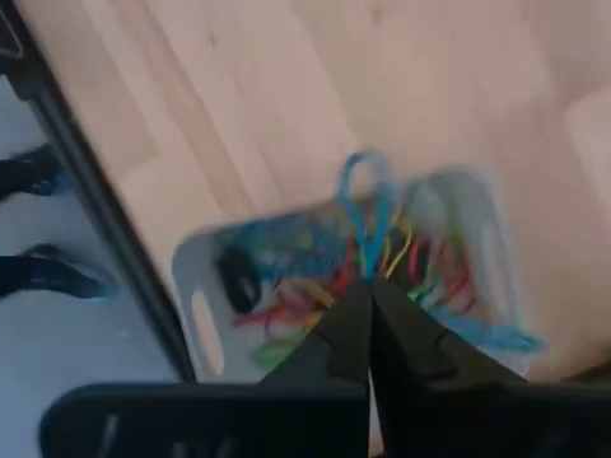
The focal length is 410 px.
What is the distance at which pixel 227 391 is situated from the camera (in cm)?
3.4

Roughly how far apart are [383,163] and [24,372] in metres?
1.22

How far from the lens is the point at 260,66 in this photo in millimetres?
306

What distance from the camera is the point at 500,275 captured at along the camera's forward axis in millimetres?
243

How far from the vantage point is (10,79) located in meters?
0.32

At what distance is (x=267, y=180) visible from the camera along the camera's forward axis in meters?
0.32

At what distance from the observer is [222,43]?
0.31 m

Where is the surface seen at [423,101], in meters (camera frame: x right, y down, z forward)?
(0.086, -0.093, 0.297)

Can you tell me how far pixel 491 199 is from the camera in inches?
8.84

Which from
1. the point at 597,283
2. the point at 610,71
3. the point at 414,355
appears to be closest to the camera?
the point at 414,355

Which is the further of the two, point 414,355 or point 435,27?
point 435,27

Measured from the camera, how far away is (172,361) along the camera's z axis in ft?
1.14

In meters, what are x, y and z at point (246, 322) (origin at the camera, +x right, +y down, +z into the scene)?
(-0.046, 0.073, 0.328)

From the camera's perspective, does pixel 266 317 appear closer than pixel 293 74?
No

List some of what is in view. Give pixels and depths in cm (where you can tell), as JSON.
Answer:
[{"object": "thin bluish rubber band", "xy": [363, 191]}, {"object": "white bin", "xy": [192, 293], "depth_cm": 27.0}]

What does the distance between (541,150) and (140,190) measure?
305 millimetres

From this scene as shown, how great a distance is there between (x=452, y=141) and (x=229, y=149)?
0.17 metres

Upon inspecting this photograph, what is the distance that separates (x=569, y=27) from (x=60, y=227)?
102.3 centimetres
